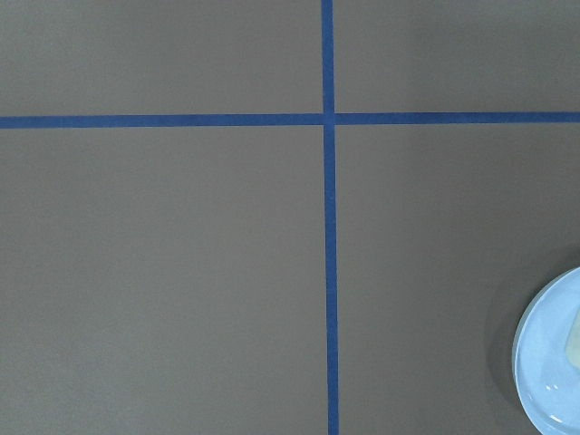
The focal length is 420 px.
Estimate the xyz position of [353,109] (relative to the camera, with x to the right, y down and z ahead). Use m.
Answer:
(0.056, -0.096, 0.368)

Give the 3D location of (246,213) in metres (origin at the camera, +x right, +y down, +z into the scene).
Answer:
(-0.038, -0.005, 0.371)

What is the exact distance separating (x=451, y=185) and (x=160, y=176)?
0.846 ft

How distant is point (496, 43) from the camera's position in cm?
36.9

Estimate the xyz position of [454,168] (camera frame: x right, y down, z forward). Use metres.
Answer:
(0.147, -0.046, 0.377)

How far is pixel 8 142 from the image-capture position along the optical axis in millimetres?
356

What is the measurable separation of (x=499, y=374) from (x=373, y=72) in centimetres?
30.3

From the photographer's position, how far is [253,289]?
0.377 meters

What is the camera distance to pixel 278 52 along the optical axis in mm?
360

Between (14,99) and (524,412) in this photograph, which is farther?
(524,412)

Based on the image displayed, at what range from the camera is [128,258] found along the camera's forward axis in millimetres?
370

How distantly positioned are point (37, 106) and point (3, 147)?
0.150ft

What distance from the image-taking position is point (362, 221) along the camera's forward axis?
0.377 metres

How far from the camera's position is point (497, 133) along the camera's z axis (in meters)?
0.376

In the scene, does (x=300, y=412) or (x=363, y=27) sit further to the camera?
(x=300, y=412)

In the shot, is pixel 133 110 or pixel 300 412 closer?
pixel 133 110

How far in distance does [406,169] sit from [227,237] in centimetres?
17.0

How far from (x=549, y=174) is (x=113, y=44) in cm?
40.0

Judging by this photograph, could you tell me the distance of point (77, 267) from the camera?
0.368 meters

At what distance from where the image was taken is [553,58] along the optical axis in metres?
0.372

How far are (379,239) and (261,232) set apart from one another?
0.106m
